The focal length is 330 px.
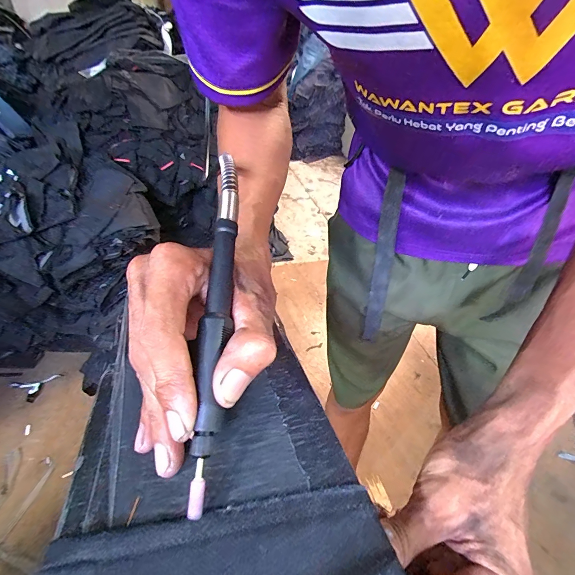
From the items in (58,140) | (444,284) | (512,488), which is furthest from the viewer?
(58,140)

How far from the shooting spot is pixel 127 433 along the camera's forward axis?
0.190 meters

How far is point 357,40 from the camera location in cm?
19.4

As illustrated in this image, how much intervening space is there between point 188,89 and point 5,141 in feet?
3.317

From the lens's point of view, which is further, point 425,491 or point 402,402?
point 402,402

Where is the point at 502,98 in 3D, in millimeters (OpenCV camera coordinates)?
(129, -113, 195)

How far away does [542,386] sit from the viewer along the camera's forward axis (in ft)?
0.680

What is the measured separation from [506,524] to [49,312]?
171.5 cm

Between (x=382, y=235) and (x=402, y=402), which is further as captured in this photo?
(x=402, y=402)

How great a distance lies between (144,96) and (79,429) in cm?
144.1

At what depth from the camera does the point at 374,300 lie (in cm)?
46.9

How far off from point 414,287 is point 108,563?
0.429 meters

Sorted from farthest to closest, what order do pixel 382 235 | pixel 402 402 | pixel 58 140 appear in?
pixel 58 140 → pixel 402 402 → pixel 382 235

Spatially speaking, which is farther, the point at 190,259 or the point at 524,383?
the point at 524,383

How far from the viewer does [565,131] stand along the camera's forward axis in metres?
0.207

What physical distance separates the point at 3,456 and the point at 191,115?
61.42 inches

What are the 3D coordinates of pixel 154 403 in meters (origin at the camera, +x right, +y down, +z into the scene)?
(-0.070, 0.061, 0.172)

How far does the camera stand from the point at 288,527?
0.482 ft

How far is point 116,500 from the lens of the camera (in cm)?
16.2

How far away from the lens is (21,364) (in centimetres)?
139.6

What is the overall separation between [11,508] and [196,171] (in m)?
1.456

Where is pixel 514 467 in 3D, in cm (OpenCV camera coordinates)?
(13.2, 10.4, 19.0)

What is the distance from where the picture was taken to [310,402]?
19.9 centimetres
